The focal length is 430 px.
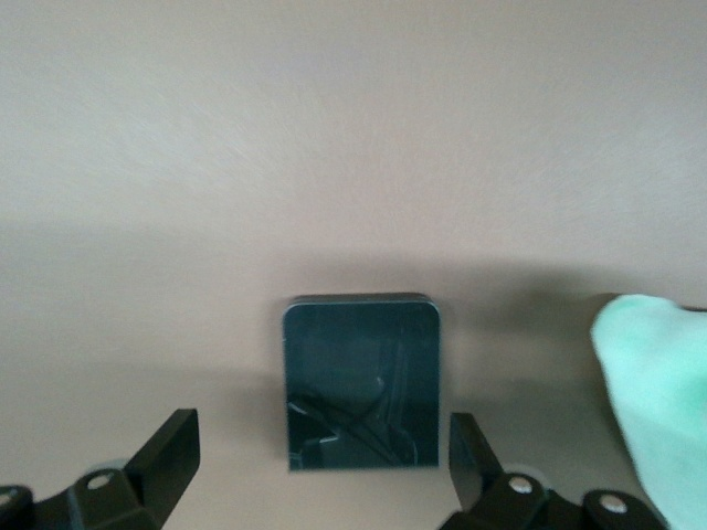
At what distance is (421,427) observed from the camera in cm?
19.8

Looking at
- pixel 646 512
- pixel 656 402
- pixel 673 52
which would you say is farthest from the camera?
pixel 673 52

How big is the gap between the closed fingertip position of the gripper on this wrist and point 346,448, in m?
0.04

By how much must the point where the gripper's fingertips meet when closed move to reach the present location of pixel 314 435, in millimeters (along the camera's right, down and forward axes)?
(-9, 19, 34)

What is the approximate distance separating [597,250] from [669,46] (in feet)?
0.31

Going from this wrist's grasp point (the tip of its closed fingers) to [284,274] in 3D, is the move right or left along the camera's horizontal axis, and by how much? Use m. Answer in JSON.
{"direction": "left", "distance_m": 0.023}

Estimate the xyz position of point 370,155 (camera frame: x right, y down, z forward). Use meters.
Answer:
(0.006, -0.051, 0.194)

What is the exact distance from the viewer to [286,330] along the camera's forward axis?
0.19 meters

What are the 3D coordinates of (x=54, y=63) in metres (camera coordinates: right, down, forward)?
(-0.133, -0.090, 0.187)

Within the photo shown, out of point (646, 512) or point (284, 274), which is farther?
point (284, 274)

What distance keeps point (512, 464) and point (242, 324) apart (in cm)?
15.1

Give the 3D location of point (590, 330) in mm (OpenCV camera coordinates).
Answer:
(113, 31, 205)

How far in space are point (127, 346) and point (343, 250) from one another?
0.369ft

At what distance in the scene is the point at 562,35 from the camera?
0.19 m

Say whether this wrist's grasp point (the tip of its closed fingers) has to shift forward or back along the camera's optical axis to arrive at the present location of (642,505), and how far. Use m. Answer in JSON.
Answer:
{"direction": "back", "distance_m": 0.068}

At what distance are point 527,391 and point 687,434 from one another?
6.5 centimetres

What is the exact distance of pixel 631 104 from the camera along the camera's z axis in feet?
0.63

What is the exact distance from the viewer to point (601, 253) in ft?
0.66

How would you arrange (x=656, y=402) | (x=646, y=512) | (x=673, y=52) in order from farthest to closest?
(x=673, y=52) → (x=656, y=402) → (x=646, y=512)

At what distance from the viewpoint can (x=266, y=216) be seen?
0.645ft

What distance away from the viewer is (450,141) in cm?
19.4

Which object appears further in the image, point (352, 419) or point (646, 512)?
point (352, 419)

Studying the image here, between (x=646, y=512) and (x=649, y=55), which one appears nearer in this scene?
(x=646, y=512)

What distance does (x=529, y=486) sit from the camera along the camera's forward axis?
102 millimetres

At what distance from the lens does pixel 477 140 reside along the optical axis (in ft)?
0.64

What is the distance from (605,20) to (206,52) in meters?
0.18

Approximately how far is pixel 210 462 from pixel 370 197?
5.95 inches
